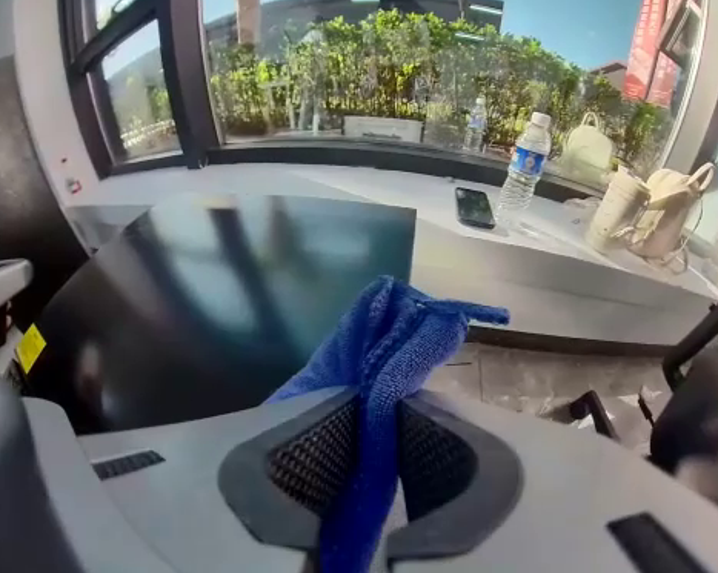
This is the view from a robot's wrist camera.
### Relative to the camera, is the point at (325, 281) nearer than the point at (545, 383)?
yes

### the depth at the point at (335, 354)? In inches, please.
4.6 inches

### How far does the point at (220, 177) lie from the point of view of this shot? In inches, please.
24.8 inches

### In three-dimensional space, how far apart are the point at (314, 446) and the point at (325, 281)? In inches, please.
5.5 inches

